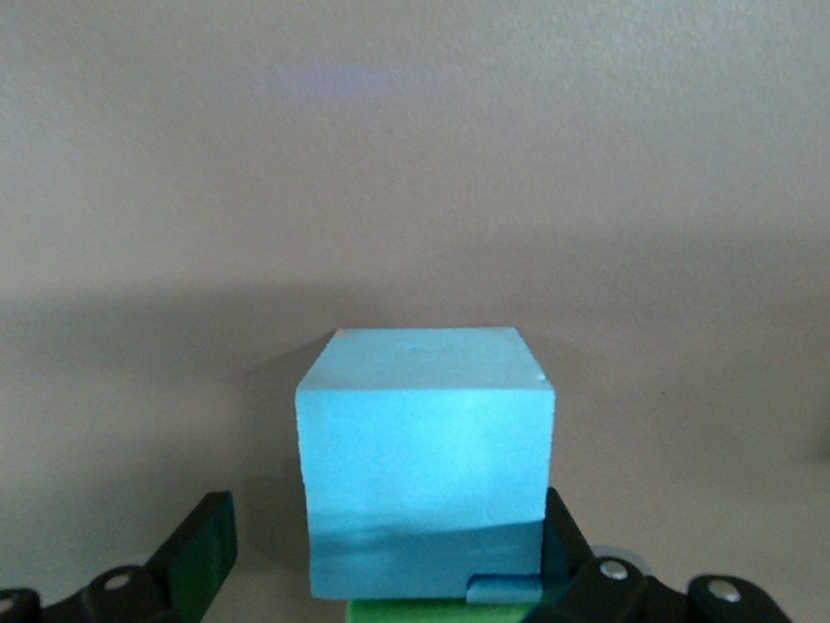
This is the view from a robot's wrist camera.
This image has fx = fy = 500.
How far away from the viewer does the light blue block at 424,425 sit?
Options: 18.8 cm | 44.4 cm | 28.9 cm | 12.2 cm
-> 12.2 cm
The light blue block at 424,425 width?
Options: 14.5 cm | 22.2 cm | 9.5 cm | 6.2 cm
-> 6.2 cm
